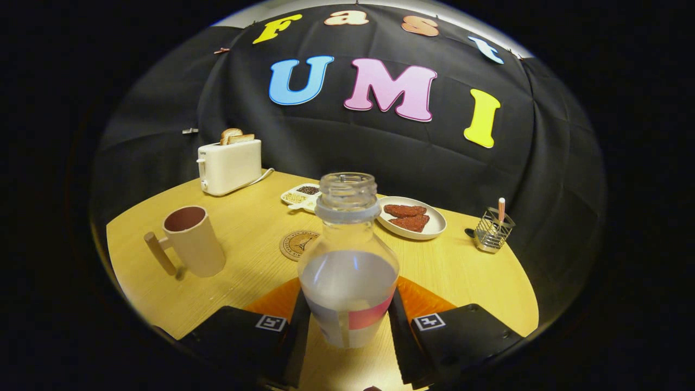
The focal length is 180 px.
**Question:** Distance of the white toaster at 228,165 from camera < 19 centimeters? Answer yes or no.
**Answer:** No.

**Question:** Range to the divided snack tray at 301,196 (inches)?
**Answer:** Roughly 18.3 inches.

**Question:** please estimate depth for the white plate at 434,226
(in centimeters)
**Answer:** Roughly 41.1 centimeters.

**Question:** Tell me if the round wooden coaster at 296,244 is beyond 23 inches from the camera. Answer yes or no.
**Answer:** No.

